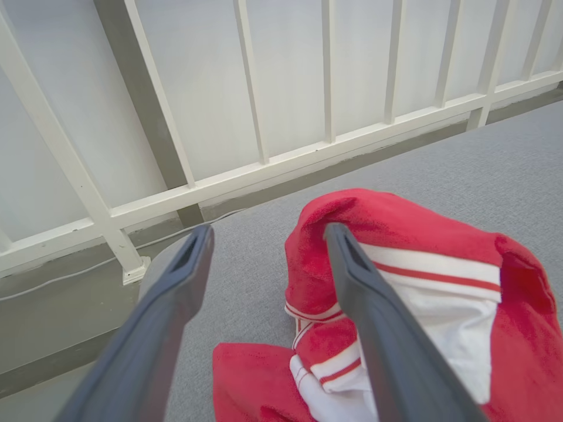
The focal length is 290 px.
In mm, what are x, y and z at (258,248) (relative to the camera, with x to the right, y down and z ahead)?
(-24, 39, 290)

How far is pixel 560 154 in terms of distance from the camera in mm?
361

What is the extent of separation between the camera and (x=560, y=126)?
1.352ft

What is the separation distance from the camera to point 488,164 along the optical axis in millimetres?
355

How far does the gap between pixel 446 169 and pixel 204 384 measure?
0.340m

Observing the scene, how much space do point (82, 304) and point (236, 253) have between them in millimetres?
509

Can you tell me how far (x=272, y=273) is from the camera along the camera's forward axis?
0.265 m

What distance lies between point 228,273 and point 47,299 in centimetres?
59.5

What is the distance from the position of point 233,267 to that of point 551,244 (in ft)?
0.938

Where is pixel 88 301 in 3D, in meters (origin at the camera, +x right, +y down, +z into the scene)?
(-0.421, 0.199, 0.590)

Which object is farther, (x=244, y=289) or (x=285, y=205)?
(x=285, y=205)

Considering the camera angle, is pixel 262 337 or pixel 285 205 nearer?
pixel 262 337

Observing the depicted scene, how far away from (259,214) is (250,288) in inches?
3.99

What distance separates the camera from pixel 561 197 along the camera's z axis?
11.99 inches

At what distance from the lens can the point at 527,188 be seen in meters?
0.318

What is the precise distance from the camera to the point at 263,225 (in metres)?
0.316

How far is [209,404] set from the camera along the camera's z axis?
19.4 centimetres

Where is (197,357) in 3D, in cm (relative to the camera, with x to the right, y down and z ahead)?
(-6.5, 11.5, 21.9)

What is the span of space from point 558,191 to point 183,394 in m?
0.409

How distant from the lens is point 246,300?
0.815 ft
